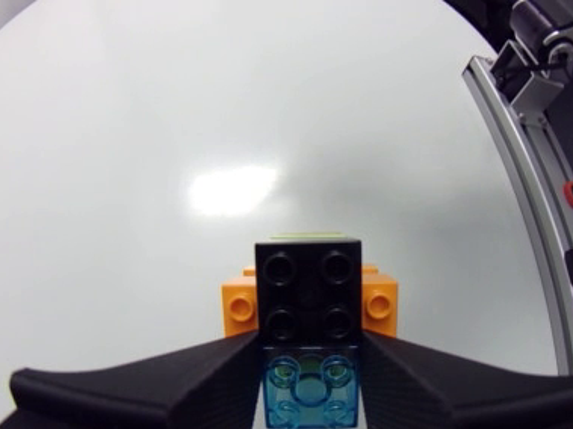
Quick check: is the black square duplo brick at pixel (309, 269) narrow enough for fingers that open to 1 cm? no
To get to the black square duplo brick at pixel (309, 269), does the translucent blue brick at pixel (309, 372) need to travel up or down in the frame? up
